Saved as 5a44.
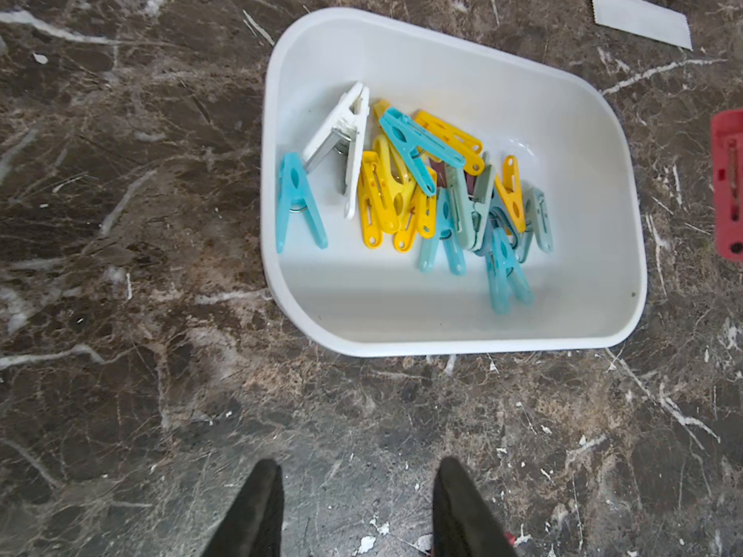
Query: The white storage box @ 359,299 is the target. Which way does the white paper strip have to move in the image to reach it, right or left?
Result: Left
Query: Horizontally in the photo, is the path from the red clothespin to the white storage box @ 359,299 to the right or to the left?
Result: Left
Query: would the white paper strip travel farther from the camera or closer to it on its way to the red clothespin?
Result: Closer
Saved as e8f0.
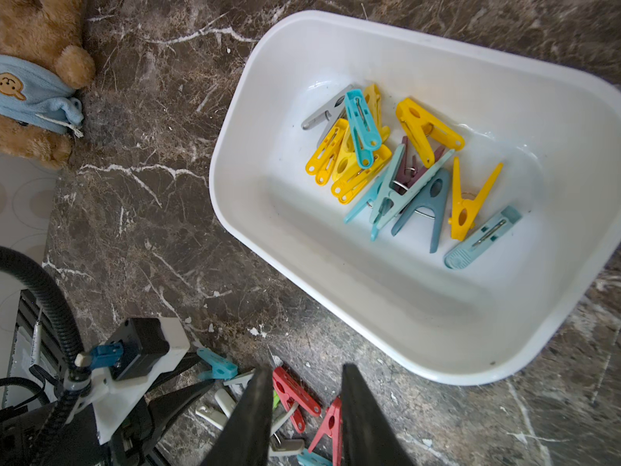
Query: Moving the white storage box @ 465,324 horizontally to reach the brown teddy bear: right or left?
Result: Left
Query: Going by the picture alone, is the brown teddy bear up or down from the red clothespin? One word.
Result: Up
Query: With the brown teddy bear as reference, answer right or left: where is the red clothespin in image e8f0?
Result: Right
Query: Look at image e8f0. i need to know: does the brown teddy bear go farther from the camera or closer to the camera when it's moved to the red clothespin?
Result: Closer
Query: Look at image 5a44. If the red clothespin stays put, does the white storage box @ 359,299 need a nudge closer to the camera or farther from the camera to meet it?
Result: Closer
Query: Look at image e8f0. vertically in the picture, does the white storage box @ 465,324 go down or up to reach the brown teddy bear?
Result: Up
